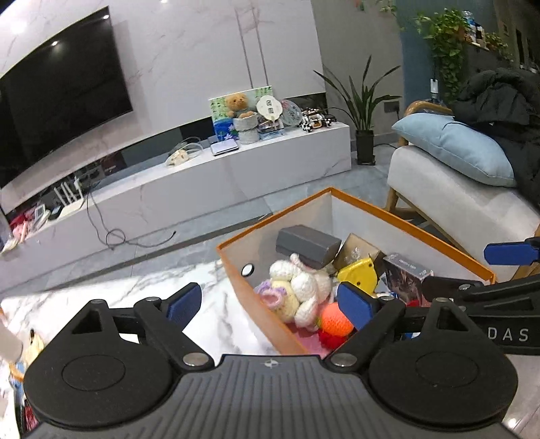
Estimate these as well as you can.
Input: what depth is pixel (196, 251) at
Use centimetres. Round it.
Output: Depth: 117 cm.
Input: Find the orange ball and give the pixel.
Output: (334, 321)
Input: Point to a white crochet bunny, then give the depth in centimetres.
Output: (304, 287), 28 cm
